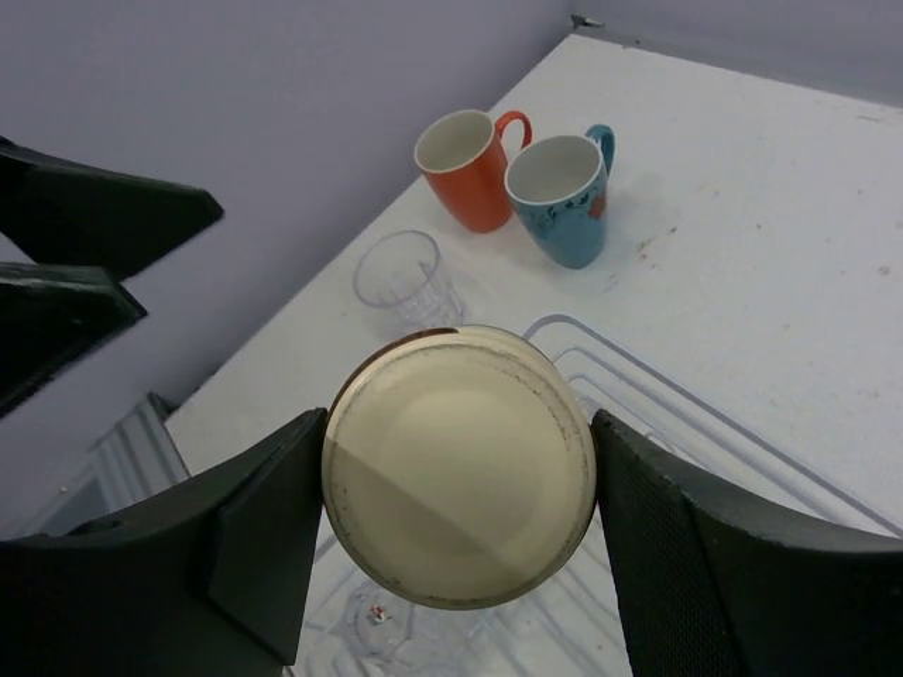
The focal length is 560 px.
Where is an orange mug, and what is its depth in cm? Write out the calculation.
Pixel: (459, 155)
Opposite edges: (470, 229), (474, 110)
Size in the image = √((474 - 470)² + (229 - 110)²) = 119 px
Real size ≈ 11.5 cm
Distance = focal length · real size / size in the image = 560 · 11.5 / 119 = 54.1 cm
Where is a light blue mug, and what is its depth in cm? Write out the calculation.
Pixel: (556, 182)
Opposite edges: (549, 256), (563, 135)
Size in the image = √((563 - 549)² + (256 - 135)²) = 122 px
Real size ≈ 10.4 cm
Distance = focal length · real size / size in the image = 560 · 10.4 / 122 = 47.7 cm
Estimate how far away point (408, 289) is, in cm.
59.1
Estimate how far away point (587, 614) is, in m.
0.373
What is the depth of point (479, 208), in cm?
55.1
